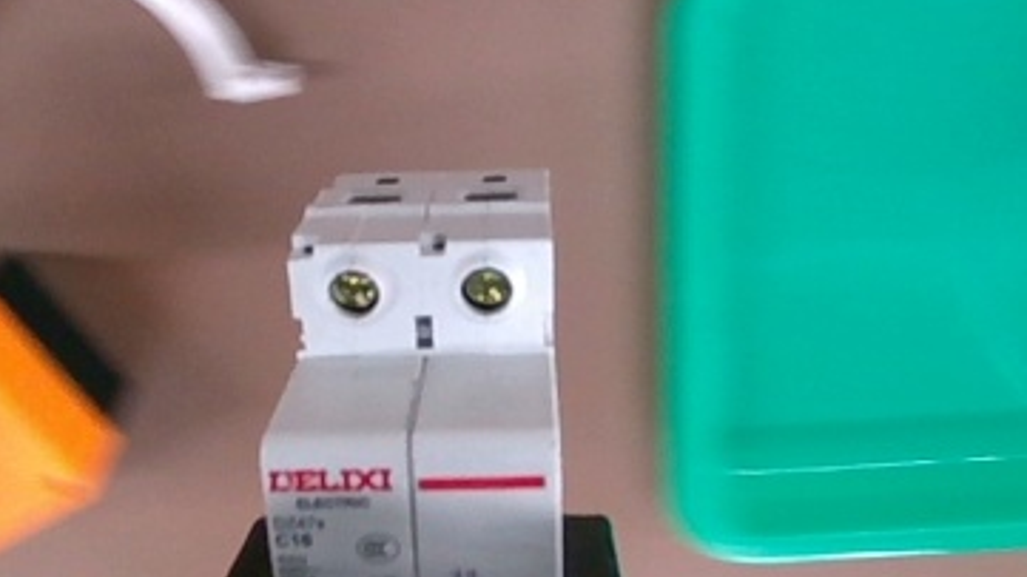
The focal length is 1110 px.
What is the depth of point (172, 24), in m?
0.386
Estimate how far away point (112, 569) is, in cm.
48.4
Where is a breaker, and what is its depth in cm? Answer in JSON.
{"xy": [411, 450], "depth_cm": 13.3}
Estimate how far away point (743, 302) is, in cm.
43.5
